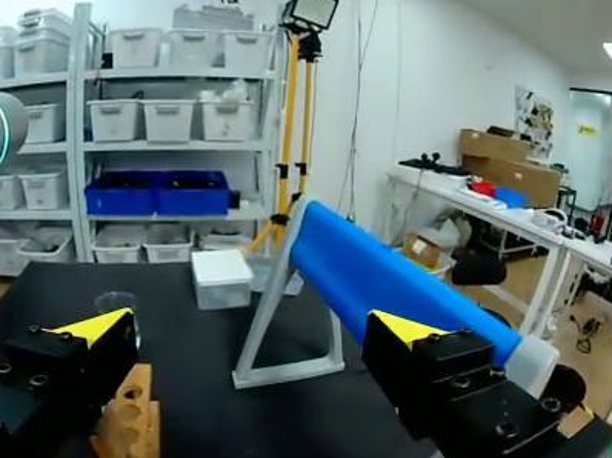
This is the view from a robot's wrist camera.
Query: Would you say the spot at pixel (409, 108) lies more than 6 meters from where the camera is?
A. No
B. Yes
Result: A.
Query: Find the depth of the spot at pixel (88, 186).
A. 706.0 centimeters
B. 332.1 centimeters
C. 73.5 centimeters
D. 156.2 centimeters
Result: D.
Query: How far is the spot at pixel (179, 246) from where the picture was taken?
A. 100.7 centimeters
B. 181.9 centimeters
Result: B.
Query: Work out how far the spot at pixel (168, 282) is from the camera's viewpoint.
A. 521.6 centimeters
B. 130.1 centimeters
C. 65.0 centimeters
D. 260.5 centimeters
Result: C.
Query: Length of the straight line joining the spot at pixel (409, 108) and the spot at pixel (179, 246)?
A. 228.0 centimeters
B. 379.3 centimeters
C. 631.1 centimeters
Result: A.
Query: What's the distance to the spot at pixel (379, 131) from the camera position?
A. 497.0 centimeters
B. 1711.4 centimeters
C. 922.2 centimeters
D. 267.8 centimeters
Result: D.
